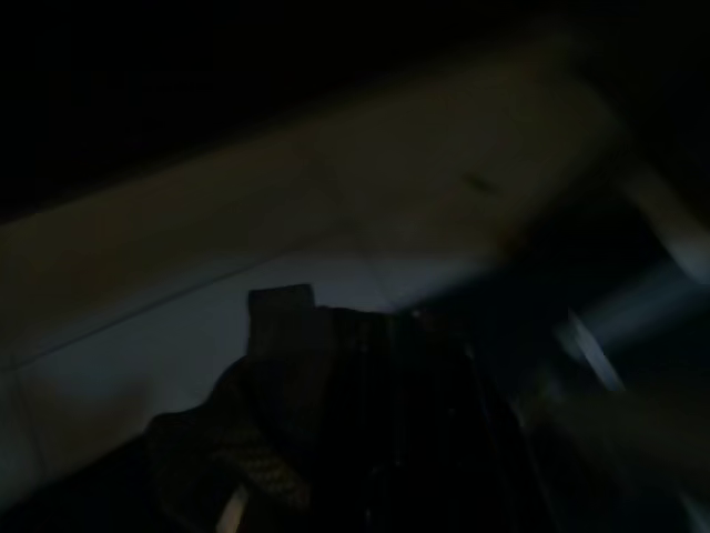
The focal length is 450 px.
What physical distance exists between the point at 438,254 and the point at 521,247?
0.156 m

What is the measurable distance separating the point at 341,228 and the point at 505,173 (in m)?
0.363

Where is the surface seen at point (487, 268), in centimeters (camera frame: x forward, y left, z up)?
(84.3, -24.0, -0.8)

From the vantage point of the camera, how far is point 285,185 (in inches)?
33.49

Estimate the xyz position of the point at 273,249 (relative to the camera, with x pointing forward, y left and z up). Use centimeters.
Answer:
(81.1, 15.5, 2.6)

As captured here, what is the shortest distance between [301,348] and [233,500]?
38 mm

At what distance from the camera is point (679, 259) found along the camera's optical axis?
0.933m

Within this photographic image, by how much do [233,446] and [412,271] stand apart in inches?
28.65

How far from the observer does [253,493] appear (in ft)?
0.333

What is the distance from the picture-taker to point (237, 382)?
109 mm

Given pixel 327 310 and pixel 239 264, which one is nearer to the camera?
pixel 327 310

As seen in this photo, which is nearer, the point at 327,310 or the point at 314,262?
the point at 327,310

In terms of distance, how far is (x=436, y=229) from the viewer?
0.855 meters

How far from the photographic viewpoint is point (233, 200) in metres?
0.833

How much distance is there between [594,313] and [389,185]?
1.500 ft

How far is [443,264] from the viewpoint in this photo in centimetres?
83.5

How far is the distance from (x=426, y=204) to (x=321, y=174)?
21.1cm

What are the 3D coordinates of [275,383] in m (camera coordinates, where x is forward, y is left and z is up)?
(0.107, 0.020, -0.028)

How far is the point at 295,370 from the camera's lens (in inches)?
4.19

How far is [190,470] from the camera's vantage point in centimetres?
11.0

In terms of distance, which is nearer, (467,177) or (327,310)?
(327,310)
